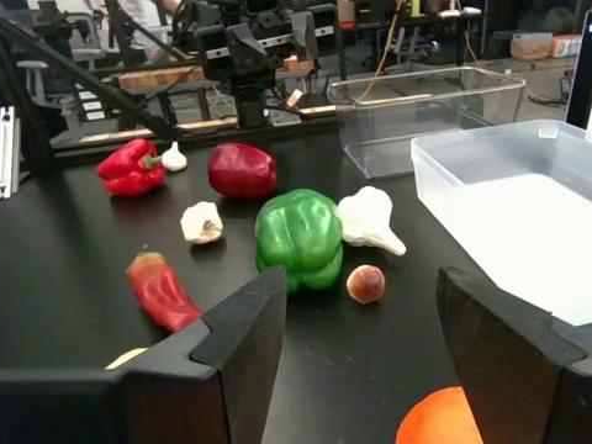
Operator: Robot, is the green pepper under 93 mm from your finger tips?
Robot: No
